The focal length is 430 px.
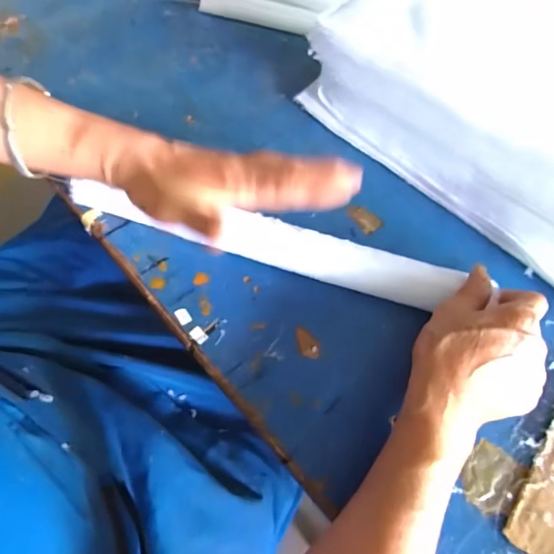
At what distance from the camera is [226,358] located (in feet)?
0.987

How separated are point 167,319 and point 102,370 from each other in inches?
4.92

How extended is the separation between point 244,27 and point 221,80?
83mm

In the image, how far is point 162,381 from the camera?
421 mm

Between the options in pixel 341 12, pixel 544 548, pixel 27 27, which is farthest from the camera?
pixel 27 27

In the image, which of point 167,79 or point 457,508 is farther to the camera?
point 167,79

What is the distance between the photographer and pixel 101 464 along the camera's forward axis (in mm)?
297

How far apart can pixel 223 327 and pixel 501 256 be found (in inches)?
9.21

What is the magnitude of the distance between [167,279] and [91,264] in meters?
0.200

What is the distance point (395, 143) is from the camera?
0.374 metres

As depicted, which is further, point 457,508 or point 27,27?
point 27,27

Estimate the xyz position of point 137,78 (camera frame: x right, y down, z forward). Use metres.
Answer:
(-0.133, -0.190, 0.408)

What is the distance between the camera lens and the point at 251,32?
0.456 metres

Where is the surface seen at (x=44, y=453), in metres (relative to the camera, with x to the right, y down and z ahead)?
(-0.143, 0.109, 0.261)

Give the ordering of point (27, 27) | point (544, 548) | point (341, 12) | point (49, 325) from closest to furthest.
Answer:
point (544, 548), point (341, 12), point (49, 325), point (27, 27)

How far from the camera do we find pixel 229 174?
11.05 inches

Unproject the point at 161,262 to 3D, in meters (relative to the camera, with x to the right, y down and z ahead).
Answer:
(-0.090, -0.011, 0.329)

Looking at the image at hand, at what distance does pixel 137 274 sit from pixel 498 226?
0.287m

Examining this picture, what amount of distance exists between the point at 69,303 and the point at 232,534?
265 mm

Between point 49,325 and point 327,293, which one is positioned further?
point 49,325

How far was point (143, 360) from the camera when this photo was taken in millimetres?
413

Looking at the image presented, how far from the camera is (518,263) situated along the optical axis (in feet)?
1.142

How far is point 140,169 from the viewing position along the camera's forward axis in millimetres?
275
